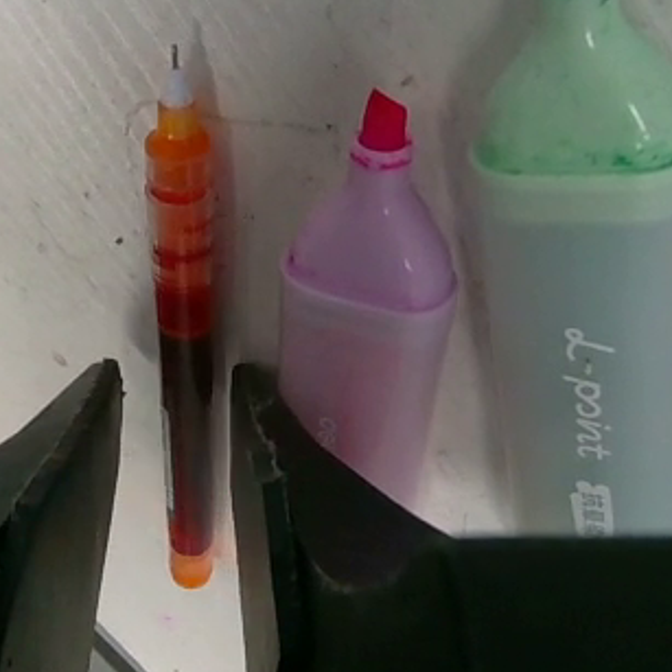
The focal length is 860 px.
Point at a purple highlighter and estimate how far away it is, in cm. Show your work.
Pixel: (368, 265)
Edge pixels: (282, 277), (452, 310)
Size in pixels = √((452 - 282)² + (310 - 277)²) = 173 px
Physical size ≈ 2.2 cm
Depth = focal length · physical size / size in pixels = 860 · 2.2 / 173 = 10.9 cm
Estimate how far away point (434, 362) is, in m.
0.118
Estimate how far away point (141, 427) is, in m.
0.172
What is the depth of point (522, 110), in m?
0.088
